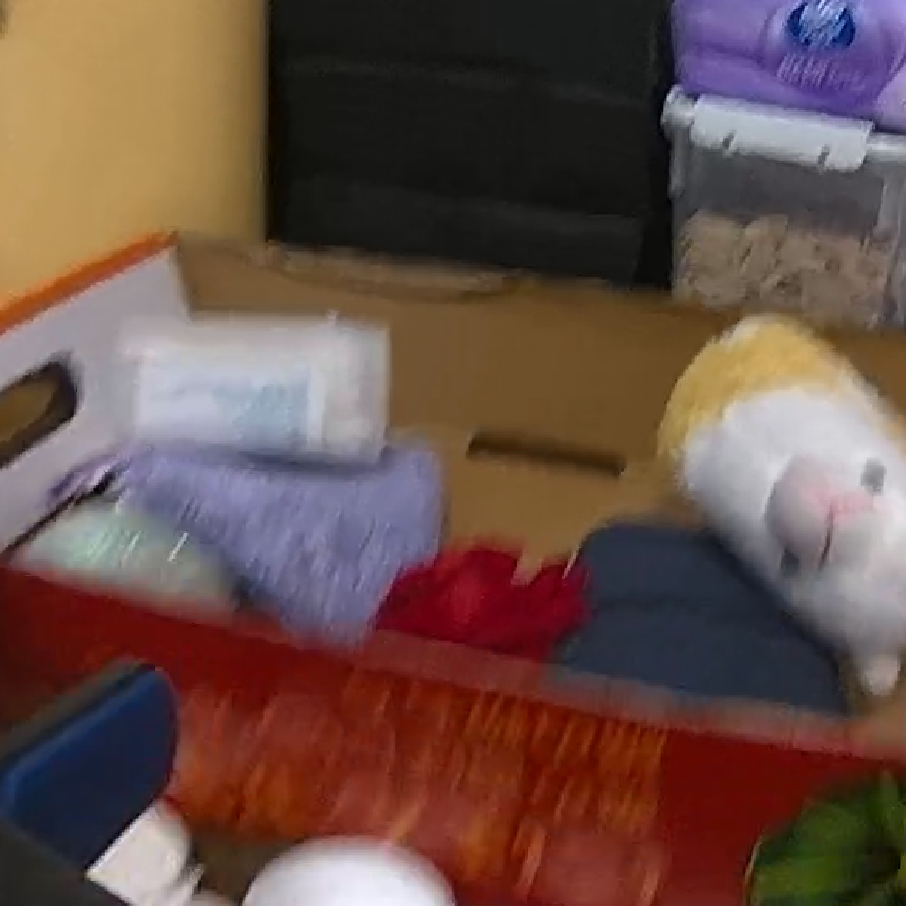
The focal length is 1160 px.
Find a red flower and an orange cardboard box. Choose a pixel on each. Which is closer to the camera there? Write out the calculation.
Red flower: pixel (483, 593), depth ≈ 26.5 cm
Orange cardboard box: pixel (398, 748), depth ≈ 20.7 cm
Depths: 20.7 < 26.5
Closer to the camera: orange cardboard box
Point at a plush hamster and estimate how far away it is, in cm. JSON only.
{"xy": [832, 493], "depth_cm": 25.5}
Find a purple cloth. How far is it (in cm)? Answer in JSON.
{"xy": [305, 524], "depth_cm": 30.2}
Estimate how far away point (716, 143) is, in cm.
48.2
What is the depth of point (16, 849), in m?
0.070
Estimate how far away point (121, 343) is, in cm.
40.4
